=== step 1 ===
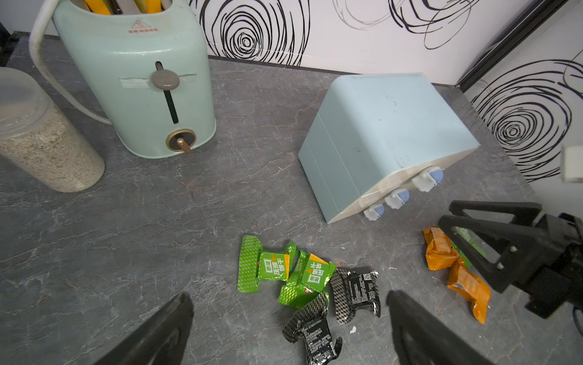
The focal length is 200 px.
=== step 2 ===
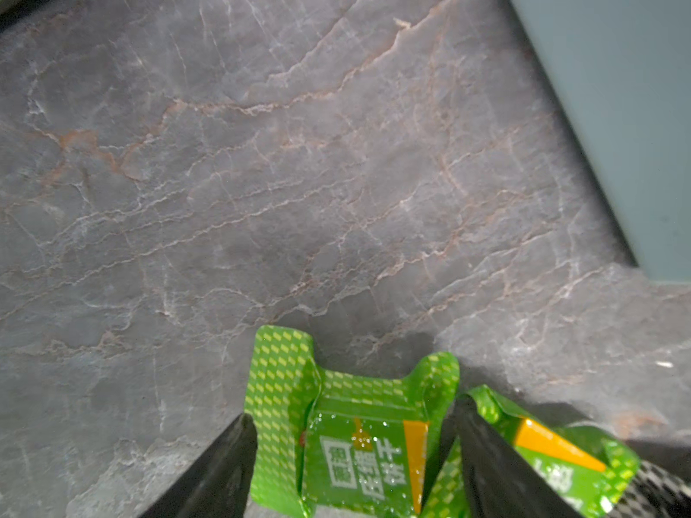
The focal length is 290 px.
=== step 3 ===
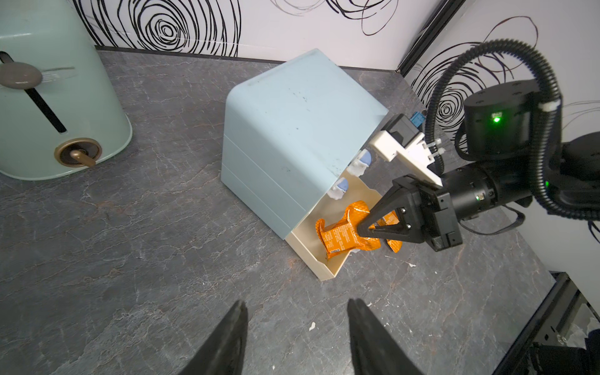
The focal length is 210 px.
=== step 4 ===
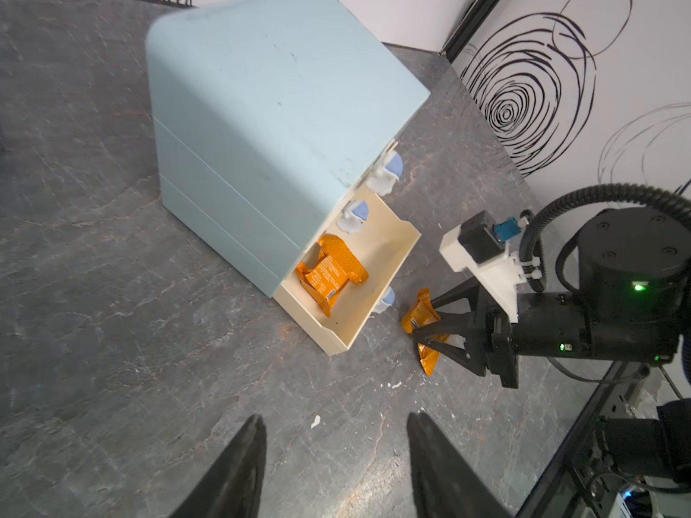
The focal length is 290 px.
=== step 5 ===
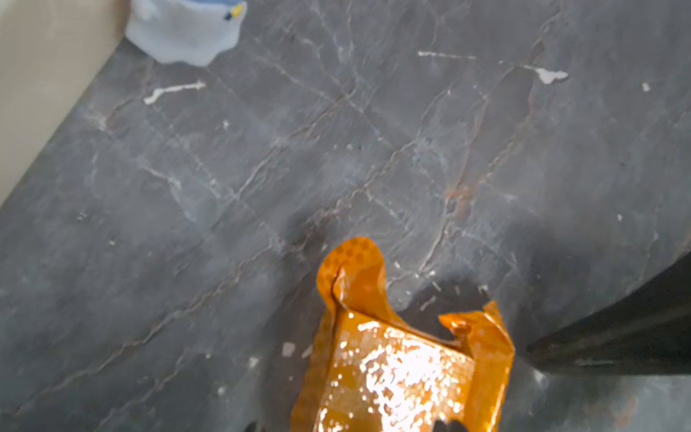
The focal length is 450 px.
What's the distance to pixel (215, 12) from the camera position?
Its depth is about 9.0 cm.
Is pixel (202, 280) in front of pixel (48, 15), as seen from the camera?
no
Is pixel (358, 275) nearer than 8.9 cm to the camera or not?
no
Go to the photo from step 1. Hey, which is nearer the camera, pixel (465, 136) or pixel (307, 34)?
Pixel (465, 136) is nearer the lens.
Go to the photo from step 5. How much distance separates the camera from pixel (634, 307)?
It's about 12.5 cm away.
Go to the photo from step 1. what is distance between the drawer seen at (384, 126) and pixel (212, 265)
My estimate is 26.9 cm.
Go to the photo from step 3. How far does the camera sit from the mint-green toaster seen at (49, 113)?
The depth is 19.6 cm.
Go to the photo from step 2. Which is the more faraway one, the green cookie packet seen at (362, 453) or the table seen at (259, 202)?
The table is further.
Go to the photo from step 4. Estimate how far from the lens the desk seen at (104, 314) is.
22.3 cm, roughly.
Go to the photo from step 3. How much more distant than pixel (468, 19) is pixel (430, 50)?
About 9.9 cm.
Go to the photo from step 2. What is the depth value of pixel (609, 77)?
It's about 8.6 cm away.
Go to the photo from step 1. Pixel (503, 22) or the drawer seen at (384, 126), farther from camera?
Pixel (503, 22).
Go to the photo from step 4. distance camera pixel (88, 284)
The camera is 22.5 cm from pixel (88, 284).
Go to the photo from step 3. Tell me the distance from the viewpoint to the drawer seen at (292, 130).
Around 20.4 cm.
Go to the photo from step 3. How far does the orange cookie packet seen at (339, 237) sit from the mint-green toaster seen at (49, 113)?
roughly 32.9 cm
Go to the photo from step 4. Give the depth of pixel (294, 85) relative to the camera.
Approximately 17.7 cm.
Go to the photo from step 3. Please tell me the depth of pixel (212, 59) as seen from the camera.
It's 45.5 cm away.
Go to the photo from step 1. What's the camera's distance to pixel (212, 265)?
Looks like 27.3 cm.
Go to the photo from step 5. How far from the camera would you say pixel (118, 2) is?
9.4 cm, roughly.
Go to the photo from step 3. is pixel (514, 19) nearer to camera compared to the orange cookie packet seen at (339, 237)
no
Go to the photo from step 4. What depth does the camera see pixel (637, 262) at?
Its depth is about 19.0 cm.
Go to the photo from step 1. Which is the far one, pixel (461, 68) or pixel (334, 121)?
Pixel (461, 68) is more distant.
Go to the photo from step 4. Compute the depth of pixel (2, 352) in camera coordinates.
It's about 18.9 cm away.
